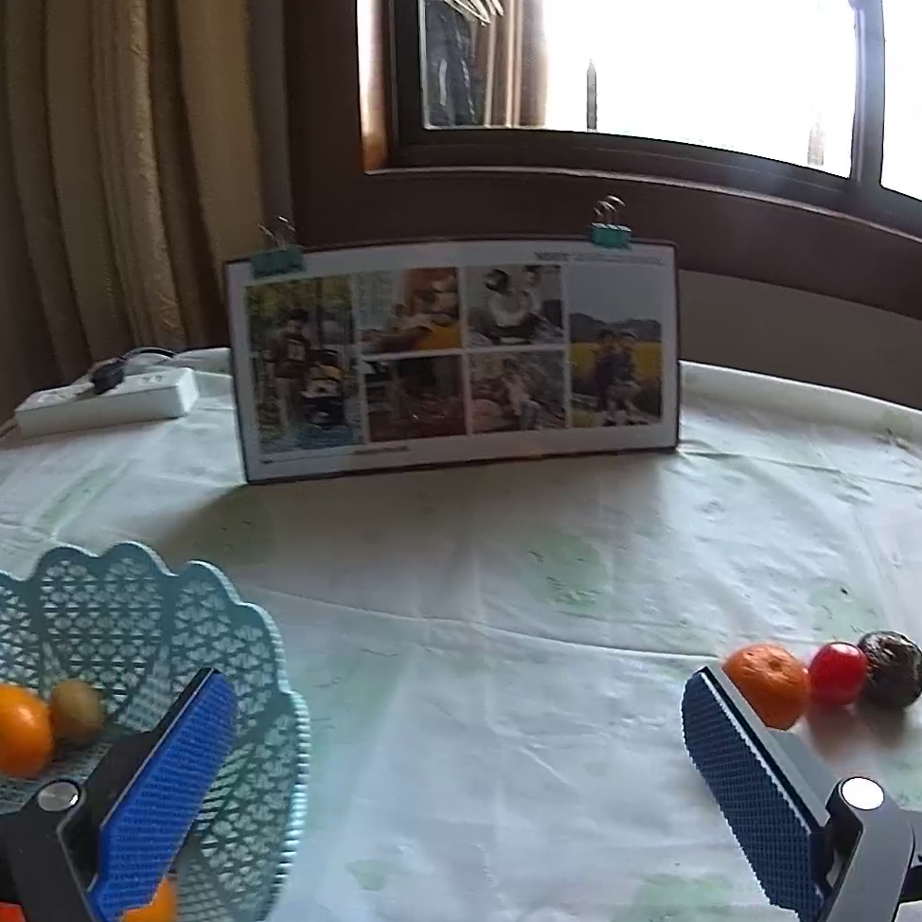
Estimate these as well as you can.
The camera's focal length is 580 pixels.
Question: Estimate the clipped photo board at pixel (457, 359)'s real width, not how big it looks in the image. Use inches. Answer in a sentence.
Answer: The width of the clipped photo board at pixel (457, 359) is 5.5 in.

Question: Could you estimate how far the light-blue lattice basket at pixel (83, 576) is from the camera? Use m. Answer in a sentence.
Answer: In this image, the depth of the light-blue lattice basket at pixel (83, 576) is roughly 0.216 m.

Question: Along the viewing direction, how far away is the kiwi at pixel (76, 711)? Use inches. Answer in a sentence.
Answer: The kiwi at pixel (76, 711) has a depth from the camera of 7.3 in.

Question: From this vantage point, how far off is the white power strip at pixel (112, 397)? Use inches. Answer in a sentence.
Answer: In this image, the depth of the white power strip at pixel (112, 397) is roughly 17.0 in.

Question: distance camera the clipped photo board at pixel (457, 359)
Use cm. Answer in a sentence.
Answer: The estimated depth of the clipped photo board at pixel (457, 359) from the camera is 35.1 cm.

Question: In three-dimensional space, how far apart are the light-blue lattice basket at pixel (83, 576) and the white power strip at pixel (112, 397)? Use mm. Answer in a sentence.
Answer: From the light-blue lattice basket at pixel (83, 576) to the white power strip at pixel (112, 397) it is 285 mm.

